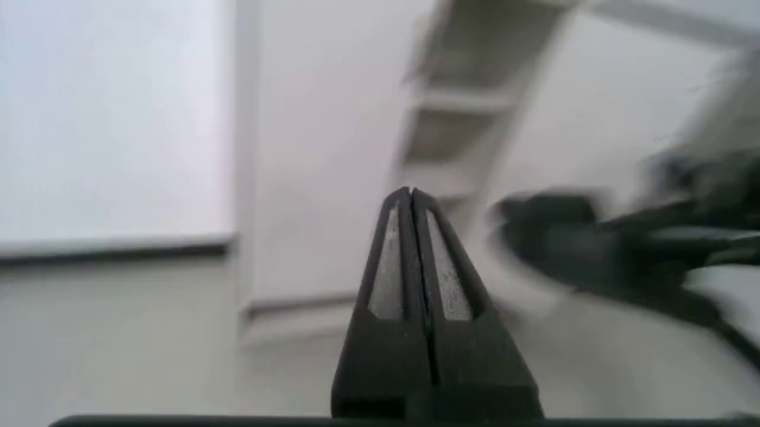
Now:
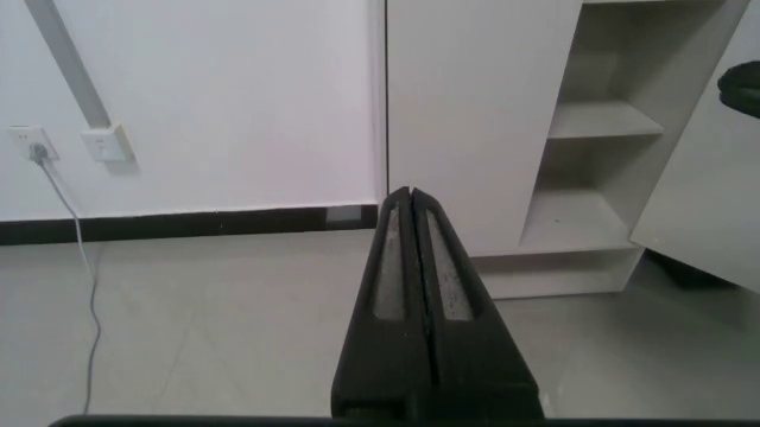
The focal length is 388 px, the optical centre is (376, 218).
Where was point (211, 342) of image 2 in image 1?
out of view
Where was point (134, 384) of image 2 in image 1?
out of view
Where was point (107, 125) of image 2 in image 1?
out of view
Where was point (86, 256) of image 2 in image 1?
out of view
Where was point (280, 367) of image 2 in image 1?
out of view
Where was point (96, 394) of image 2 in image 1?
out of view
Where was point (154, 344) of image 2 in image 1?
out of view
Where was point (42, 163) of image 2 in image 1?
out of view
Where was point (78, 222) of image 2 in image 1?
out of view
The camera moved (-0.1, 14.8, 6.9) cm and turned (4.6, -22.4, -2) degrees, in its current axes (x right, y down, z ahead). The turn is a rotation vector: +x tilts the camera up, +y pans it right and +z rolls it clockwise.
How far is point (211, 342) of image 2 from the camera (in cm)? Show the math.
In image 1: out of view, so can't triangulate
Depth by eye ≈ 55.1 cm
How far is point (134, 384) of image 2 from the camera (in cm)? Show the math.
In image 1: out of view, so can't triangulate
Depth by eye ≈ 50.6 cm
